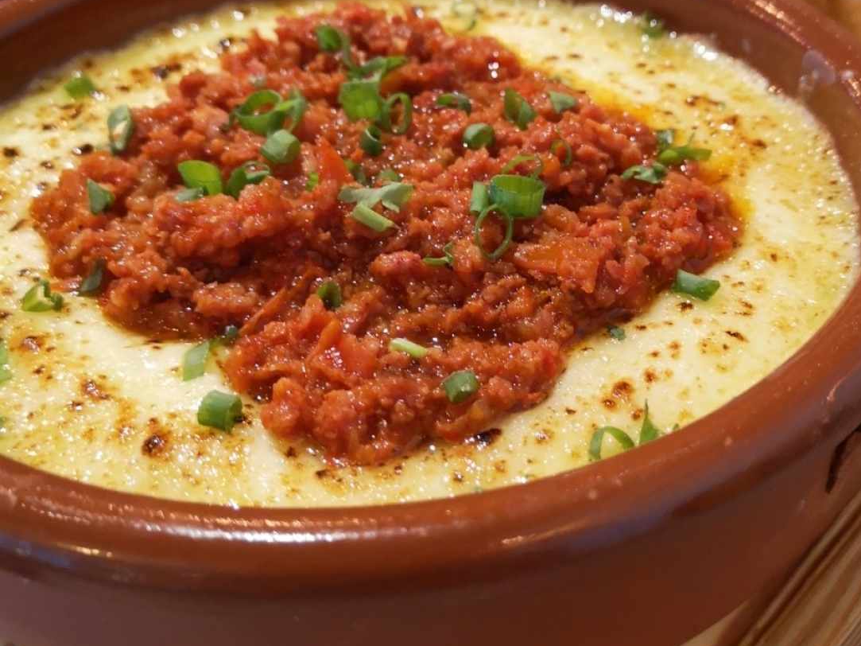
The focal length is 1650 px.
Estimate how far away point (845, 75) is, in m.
0.31
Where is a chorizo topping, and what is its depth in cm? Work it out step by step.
Pixel: (377, 226)
Endpoints: (36, 226), (738, 226)
Apparent size = 738 - 36 = 702 px
True size ≈ 12.4 cm
Depth = focal length · true size / apparent size = 1650 · 12.4 / 702 = 29.1 cm
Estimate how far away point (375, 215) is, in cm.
28.7
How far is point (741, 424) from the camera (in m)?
0.23
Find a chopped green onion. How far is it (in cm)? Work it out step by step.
Pixel: (378, 196)
Endpoints: (339, 196), (413, 192)
Apparent size = √((413 - 339)² + (196 - 192)²) = 74 px
True size ≈ 1.3 cm
Depth = focal length · true size / apparent size = 1650 · 1.3 / 74 = 29.0 cm
